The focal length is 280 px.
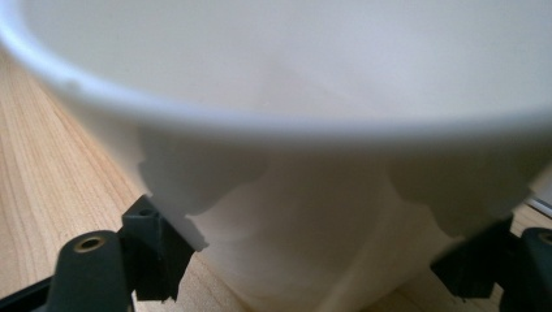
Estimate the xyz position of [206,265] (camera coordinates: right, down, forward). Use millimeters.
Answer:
(-26, 41, 105)

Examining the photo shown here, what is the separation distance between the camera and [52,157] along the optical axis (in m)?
0.149

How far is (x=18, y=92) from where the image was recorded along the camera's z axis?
7.34 inches

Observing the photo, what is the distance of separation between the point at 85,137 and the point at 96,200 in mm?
47

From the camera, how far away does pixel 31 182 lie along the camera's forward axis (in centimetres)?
14.0

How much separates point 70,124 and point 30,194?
4.8 centimetres

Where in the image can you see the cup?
(287, 130)

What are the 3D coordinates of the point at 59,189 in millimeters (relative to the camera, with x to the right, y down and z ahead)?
(-105, 16, 136)

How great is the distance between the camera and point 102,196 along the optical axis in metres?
0.132

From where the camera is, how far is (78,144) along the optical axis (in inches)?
6.06

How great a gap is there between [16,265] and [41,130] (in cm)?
8.3

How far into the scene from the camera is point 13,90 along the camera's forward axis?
0.189 metres

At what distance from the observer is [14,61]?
0.211 m

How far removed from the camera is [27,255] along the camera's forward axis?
0.383 ft
